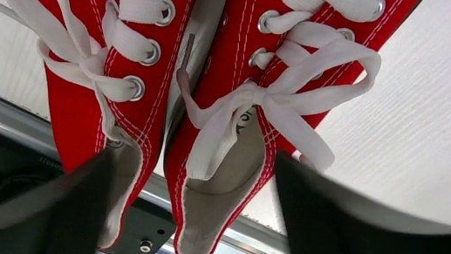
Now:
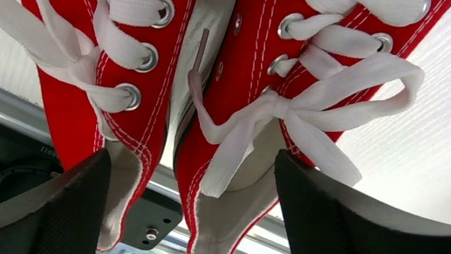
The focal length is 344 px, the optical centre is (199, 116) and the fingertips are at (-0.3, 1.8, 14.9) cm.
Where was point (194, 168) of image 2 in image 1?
[182, 157]
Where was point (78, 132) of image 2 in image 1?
[82, 133]
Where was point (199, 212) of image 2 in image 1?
[186, 201]
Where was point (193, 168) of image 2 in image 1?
[181, 157]
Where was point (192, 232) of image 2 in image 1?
[179, 223]
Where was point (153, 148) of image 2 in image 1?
[153, 139]
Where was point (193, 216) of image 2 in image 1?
[180, 206]
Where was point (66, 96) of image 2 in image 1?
[73, 97]
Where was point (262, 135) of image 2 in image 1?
[244, 124]
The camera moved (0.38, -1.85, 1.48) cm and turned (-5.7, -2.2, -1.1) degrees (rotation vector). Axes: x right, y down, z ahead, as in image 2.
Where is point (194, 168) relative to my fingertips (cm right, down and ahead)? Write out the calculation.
Match in image 1: (182, 157)
Lens distortion: small
Corrected for the turn = (182, 157) rotated by (5.7, 2.2, 1.1) degrees = (195, 122)
Parallax in y = 122 - 168 = -46 px
Pixels from centre = 122 - 116 = 6 px
Depth = (focal length * move down - pixels from centre * move ahead) / parallax = (344 * (-1.85) - 6 * 1.48) / (-46) = (-636.4 - 8.88) / (-46) = -645.28 / (-46) = 14.0 cm
Right of the camera = (x - centre x) * depth / focal length = (194 - 199) * 14.0 / 344 = -0.2 cm
Down from the camera = (y - centre y) * depth / focal length = (168 - 116) * 14.0 / 344 = 2.1 cm
From the fingertips = (right, down, depth) - fingertips = (-0.2, 2.1, 14.0) - (-0.3, 1.8, 14.9) = (0.1, 0.3, -0.9) cm
Is that point where the fingertips would close? yes
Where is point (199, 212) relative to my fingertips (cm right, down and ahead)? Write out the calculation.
Match in image 1: (186, 201)
Lens distortion: small
Corrected for the turn = (186, 201) rotated by (5.7, 2.2, 1.1) degrees = (198, 165)
Parallax in y = 165 - 212 = -47 px
Pixels from centre = 165 - 116 = 49 px
Depth = (focal length * move down - pixels from centre * move ahead) / parallax = (344 * (-1.85) - 49 * 1.48) / (-47) = (-636.4 - 72.52) / (-47) = -708.92 / (-47) = 15.1 cm
Right of the camera = (x - centre x) * depth / focal length = (199 - 199) * 15.1 / 344 = 0.0 cm
Down from the camera = (y - centre y) * depth / focal length = (212 - 116) * 15.1 / 344 = 4.2 cm
From the fingertips = (right, down, depth) - fingertips = (0.0, 4.2, 15.1) - (-0.3, 1.8, 14.9) = (0.3, 2.4, 0.2) cm
Is that point where the fingertips would close? maybe
